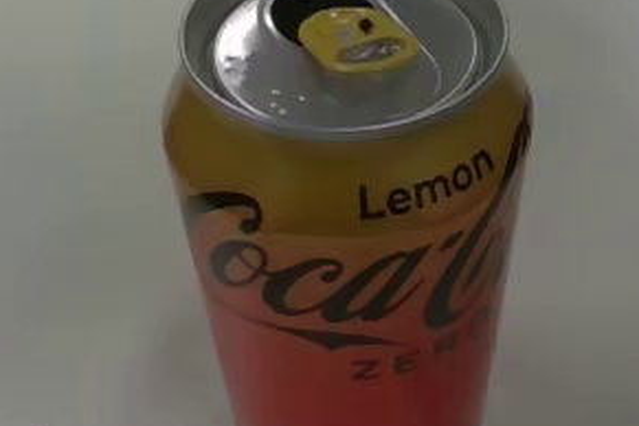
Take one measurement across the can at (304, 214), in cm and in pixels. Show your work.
True size ≈ 6.2 cm
Edge pixels: (177, 193), (508, 250)
Size in the image = √((508 − 177)² + (250 − 193)²) = 336 px
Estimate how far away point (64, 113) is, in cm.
31.7
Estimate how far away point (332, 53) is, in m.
0.140
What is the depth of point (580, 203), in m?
0.284
